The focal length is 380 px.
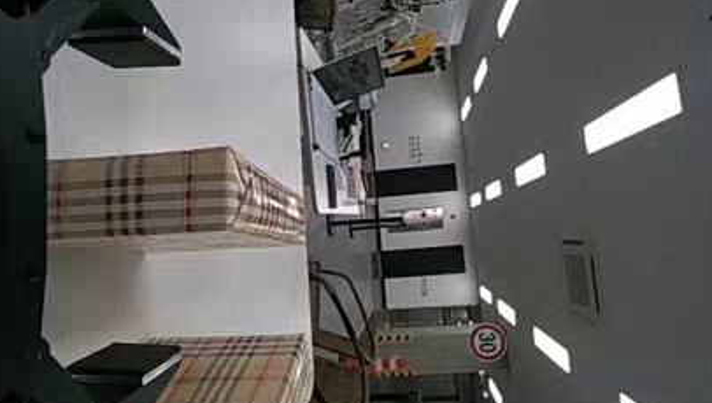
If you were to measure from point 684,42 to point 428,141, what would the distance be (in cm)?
702.8

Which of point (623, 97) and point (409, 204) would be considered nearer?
point (623, 97)

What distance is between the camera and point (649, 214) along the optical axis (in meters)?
2.691

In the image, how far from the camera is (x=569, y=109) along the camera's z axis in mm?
3852

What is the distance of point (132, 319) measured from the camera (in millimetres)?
268

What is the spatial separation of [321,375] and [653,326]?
2.663 metres

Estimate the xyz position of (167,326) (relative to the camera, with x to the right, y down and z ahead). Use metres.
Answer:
(-0.148, 0.098, 0.300)

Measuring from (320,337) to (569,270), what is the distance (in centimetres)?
334.1

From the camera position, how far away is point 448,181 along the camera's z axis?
30.431ft

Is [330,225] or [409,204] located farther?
[409,204]

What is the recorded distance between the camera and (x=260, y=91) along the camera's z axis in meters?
0.519

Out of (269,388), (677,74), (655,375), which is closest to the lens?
(269,388)

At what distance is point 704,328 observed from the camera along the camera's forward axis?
2.264 metres

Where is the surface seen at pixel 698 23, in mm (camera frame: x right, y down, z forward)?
(1967, -1023, 2131)

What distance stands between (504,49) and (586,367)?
4.520 metres

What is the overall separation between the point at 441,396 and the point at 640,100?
8.293 m

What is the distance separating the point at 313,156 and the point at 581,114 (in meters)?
3.422

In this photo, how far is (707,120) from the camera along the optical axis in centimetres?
211.4

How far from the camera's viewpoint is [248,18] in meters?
0.503

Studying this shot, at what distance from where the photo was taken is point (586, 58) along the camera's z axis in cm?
342.5

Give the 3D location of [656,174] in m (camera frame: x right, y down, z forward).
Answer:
(2.088, -0.189, 2.570)

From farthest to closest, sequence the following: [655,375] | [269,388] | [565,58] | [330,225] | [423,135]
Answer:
[423,135]
[330,225]
[565,58]
[655,375]
[269,388]
